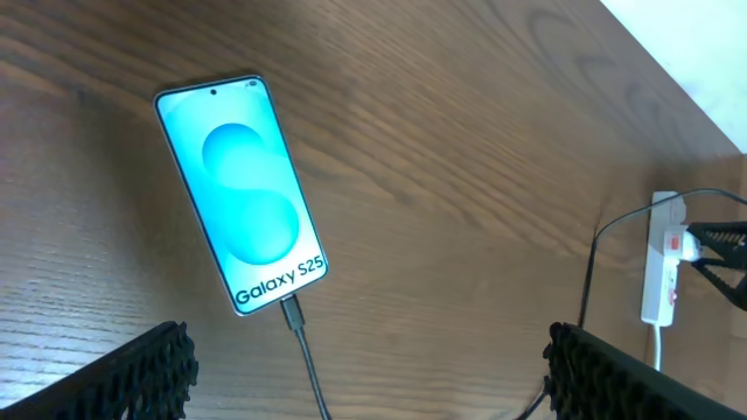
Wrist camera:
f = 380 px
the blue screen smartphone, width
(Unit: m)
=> 0.067 m
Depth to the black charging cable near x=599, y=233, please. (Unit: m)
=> 0.513 m
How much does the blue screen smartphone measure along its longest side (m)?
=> 0.144 m
